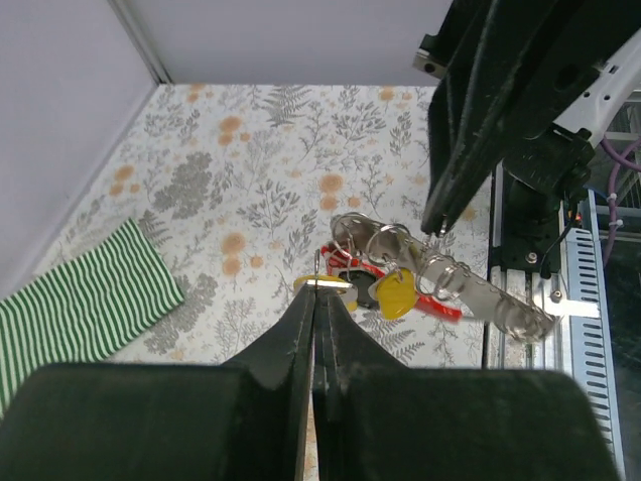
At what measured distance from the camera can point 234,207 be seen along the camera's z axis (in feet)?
2.12

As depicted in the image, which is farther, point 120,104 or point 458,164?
point 120,104

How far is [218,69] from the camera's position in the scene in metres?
0.87

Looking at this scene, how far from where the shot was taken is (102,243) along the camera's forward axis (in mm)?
642

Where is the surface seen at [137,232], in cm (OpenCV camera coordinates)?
(-29.6, -1.3, 63.4)

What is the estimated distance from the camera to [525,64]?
148mm

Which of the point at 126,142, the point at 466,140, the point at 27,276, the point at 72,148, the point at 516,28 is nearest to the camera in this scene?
the point at 516,28

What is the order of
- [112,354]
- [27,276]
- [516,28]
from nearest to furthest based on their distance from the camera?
1. [516,28]
2. [112,354]
3. [27,276]

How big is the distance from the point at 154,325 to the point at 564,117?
0.57 metres

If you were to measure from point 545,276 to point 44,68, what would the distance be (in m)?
0.84

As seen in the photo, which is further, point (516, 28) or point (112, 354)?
point (112, 354)

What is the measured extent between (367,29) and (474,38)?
0.61 m

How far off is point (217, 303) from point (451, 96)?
0.45 m

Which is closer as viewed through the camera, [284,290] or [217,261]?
[284,290]

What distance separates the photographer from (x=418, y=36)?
699 millimetres

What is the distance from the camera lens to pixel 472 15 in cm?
17.4

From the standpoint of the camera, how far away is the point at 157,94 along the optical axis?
2.843 ft

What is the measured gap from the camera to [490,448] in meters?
0.03

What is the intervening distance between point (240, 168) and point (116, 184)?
24.4 cm

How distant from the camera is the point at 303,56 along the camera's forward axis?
78.8 centimetres

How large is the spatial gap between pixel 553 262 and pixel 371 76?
0.50 m

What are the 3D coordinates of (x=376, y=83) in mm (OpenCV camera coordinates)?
(113, -319, 797)

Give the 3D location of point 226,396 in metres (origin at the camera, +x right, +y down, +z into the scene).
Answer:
(-0.008, 0.013, 0.032)
